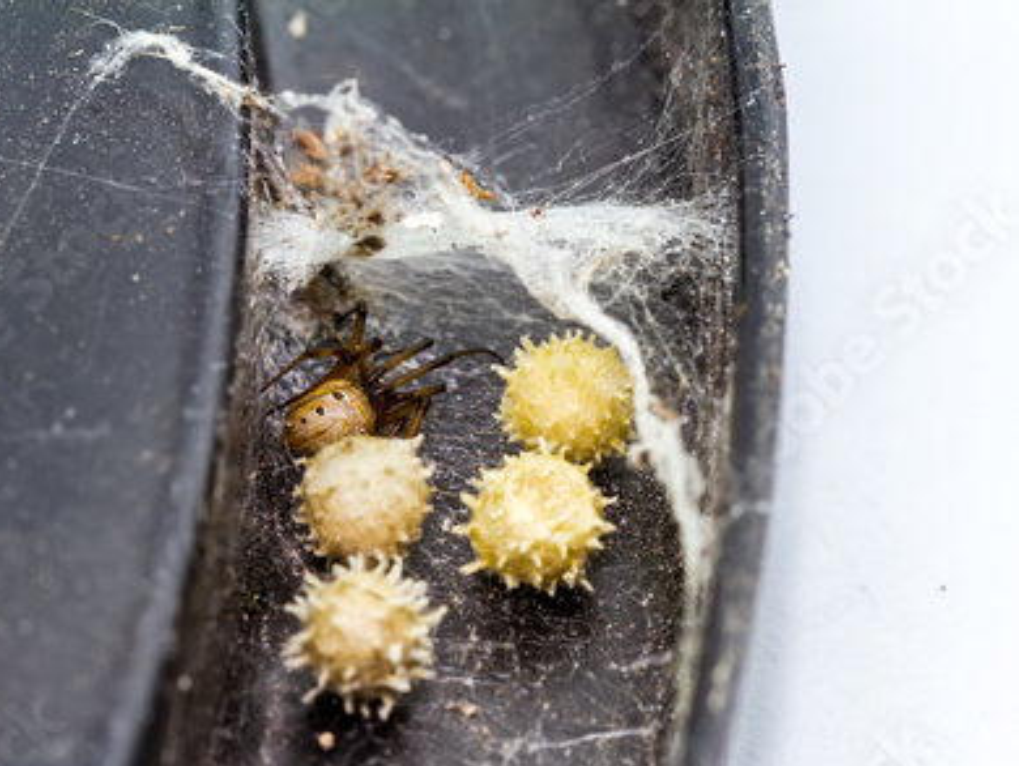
<question>Where along the depth axis is the spiky egg sac located at [364, 633], counting from the camera? Answer in a sentence.</question>
<answer>The picture puts the spiky egg sac located at [364, 633] at a depth of 5.7 inches.</answer>
